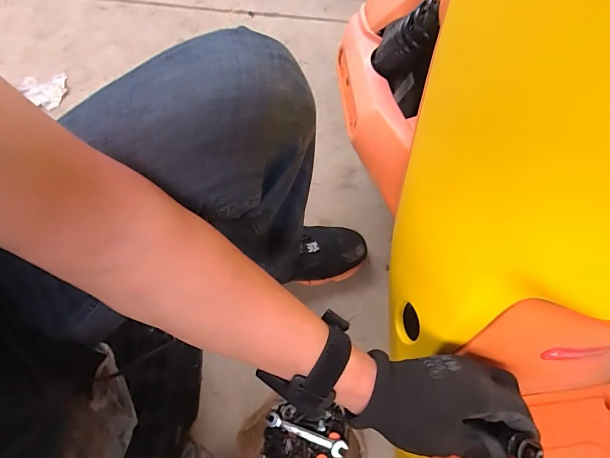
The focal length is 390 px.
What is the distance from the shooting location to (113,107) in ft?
0.882

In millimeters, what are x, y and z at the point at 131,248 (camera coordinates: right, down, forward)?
(-106, 12, 241)

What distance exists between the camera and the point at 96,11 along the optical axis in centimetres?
98.4

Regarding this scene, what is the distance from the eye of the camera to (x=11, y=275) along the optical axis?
314 mm

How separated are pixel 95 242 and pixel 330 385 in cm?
18.6

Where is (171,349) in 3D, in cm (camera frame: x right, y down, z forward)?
(-19.3, 17.5, 56.6)

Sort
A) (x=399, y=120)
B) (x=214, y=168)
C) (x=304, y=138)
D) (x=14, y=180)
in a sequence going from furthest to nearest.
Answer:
1. (x=399, y=120)
2. (x=304, y=138)
3. (x=214, y=168)
4. (x=14, y=180)

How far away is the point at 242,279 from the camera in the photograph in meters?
0.271

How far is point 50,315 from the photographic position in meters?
0.335

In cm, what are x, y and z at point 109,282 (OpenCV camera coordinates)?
(-12.3, 3.4, 24.7)

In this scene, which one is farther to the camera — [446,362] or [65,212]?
[446,362]

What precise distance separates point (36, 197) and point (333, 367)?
0.214 metres

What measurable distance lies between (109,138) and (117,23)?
2.897ft

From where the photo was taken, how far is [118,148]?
0.263 metres

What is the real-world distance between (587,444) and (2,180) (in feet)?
1.681

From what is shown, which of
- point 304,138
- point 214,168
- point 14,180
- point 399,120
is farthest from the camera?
point 399,120

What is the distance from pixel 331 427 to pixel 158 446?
257 mm

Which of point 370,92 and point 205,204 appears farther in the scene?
point 370,92

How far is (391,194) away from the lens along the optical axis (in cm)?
48.7

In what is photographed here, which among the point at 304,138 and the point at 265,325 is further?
the point at 304,138

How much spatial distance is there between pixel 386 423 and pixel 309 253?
374 millimetres

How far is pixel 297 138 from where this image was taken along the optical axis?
0.292 meters

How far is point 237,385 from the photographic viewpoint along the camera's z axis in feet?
2.091
